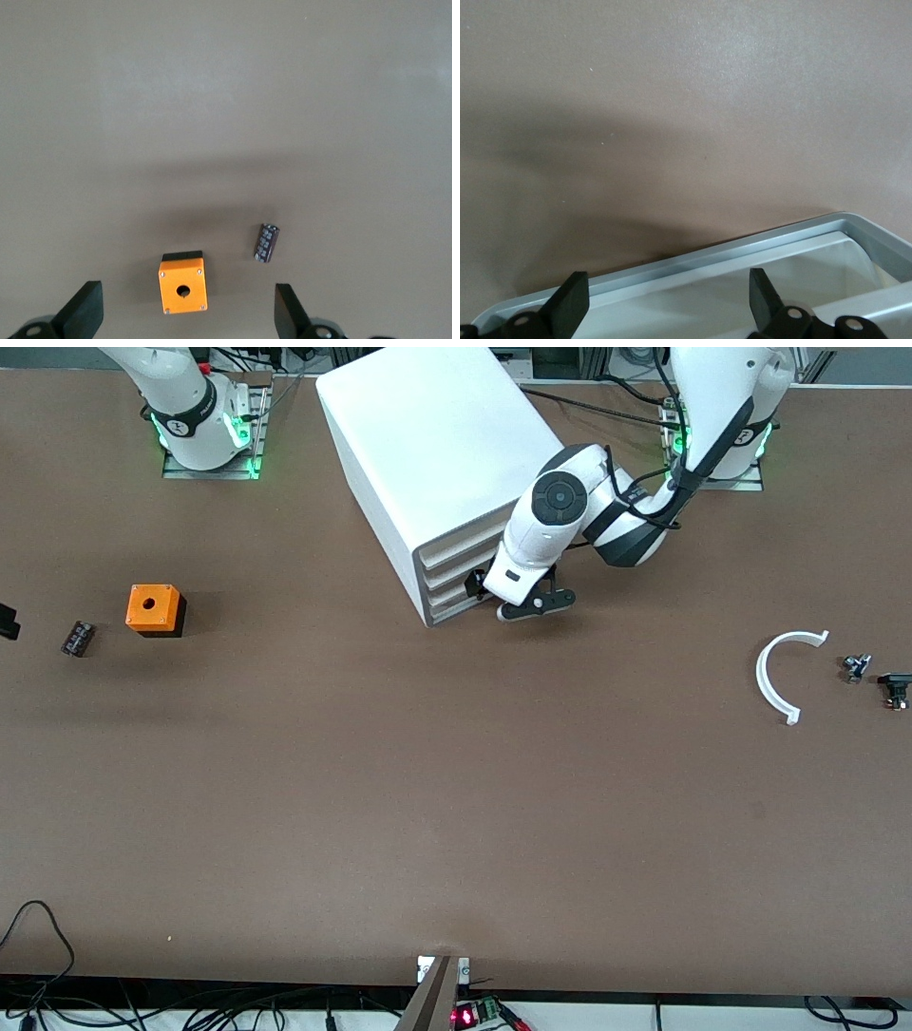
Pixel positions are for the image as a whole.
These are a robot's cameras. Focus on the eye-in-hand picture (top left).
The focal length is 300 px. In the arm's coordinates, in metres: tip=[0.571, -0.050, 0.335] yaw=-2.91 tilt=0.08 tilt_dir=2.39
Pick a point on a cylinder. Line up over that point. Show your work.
Cylinder: at (267, 241)
Where the gripper would land: (193, 183)
Offset right in the picture ≈ 0.125 m
Offset up in the picture ≈ -0.103 m
Picture right, in the arm's axes = (cos(yaw), sin(yaw)) = (cos(-2.91), sin(-2.91)) = (-0.973, -0.230)
Picture up, in the arm's axes = (-sin(yaw), cos(yaw)) = (0.230, -0.973)
Move = offset right · picture right + offset up · picture up = 0.125 · (-0.973, -0.230) + (-0.103) · (0.230, -0.973) = (-0.145, 0.071) m
Target = tip + move = (0.571, -0.050) + (-0.145, 0.071) = (0.426, 0.021) m
Length of the move = √((-0.145)² + 0.071²) = 0.161 m
Lined up before the move (within 0.02 m)? 0.161 ≥ 0.02, so no
